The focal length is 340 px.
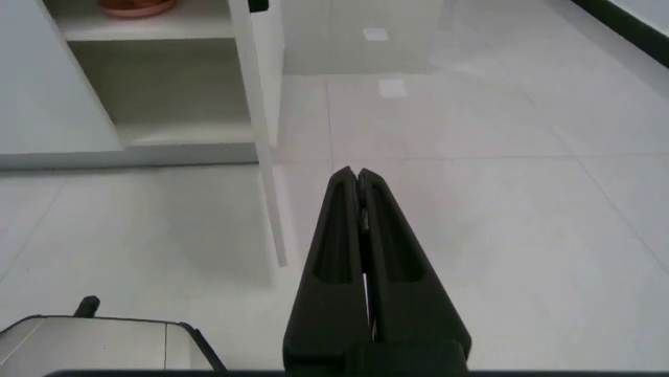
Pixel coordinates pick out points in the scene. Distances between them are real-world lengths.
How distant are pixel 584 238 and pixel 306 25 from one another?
108.7cm

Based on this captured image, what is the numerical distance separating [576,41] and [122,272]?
1964mm

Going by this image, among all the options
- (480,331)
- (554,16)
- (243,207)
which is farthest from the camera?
(554,16)

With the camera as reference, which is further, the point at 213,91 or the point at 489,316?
the point at 213,91

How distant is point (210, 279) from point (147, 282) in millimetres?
142

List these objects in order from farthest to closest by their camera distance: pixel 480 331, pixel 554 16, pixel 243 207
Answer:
pixel 554 16 > pixel 243 207 > pixel 480 331

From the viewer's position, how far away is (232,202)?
0.92 meters

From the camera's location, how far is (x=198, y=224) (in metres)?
0.87

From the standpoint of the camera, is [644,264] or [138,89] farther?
[138,89]

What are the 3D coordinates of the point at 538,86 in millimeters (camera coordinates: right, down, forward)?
(797, -398, 1282)

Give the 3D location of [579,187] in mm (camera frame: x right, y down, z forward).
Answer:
(711, -7, 955)

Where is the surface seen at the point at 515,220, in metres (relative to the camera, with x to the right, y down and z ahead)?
(0.485, 0.079, 0.882)

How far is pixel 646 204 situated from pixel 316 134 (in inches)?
37.68

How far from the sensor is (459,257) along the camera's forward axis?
815 mm

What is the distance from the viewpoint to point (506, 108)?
1.20 metres

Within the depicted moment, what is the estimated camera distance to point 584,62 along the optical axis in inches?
55.01

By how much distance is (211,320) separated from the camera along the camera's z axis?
0.71 meters

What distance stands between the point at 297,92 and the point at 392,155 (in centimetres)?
45.5

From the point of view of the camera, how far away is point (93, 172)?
995mm

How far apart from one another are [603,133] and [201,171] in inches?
51.03

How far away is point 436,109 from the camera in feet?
3.89

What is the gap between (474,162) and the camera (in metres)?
1.02

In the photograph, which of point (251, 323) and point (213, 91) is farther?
point (213, 91)
